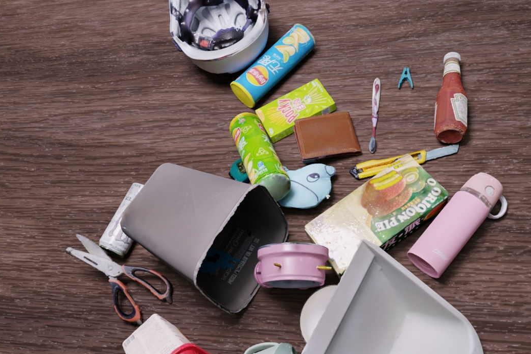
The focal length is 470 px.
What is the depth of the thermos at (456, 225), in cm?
80.5
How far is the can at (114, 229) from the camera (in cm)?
94.8
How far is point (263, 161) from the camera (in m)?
0.88
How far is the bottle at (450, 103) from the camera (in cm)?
93.4
